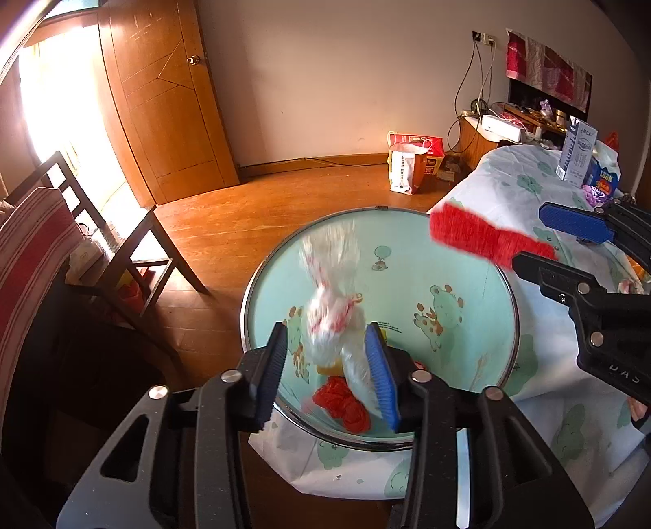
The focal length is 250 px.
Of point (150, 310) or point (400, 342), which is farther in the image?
point (150, 310)

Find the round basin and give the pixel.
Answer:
[467, 260]

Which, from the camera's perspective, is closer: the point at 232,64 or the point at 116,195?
the point at 232,64

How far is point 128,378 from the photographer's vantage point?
2.082ft

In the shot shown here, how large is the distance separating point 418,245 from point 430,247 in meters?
0.01

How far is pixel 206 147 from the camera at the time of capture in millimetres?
1408

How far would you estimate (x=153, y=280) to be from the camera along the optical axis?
106.8 cm

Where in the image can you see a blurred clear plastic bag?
(332, 301)

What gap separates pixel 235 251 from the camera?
118.0 cm

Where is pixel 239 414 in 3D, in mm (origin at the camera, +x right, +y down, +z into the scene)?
(-26, 45, 64)

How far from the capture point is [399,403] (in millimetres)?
70

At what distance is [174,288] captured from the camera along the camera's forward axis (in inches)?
41.64

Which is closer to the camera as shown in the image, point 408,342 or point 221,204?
point 408,342

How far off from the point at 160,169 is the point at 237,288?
1275 millimetres

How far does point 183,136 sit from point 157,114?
279 millimetres

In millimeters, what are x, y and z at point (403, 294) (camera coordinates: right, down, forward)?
(102, 36, 322)

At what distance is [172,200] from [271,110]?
104.8 cm

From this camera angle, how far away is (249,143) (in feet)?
5.05

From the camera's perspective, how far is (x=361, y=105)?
4.437 ft
